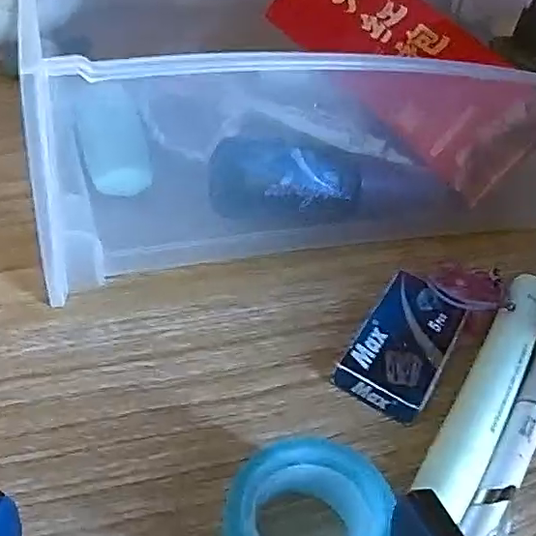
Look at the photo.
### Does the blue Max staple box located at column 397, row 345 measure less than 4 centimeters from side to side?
Yep.

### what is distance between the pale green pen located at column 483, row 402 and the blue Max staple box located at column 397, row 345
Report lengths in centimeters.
Approx. 3.1 centimeters.

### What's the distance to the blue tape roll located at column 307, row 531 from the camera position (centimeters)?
Approx. 13.8 centimeters.

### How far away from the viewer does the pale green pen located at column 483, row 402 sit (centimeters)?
Approx. 15.0 centimeters.

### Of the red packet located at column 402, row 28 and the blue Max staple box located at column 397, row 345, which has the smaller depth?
The blue Max staple box.

